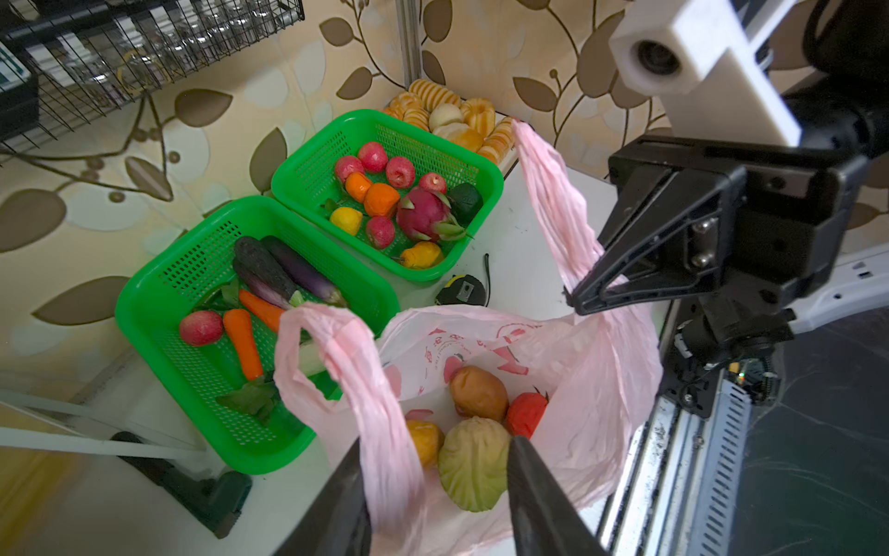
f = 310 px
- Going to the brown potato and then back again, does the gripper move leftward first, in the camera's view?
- No
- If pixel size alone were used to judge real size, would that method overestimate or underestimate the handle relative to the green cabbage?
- Overestimate
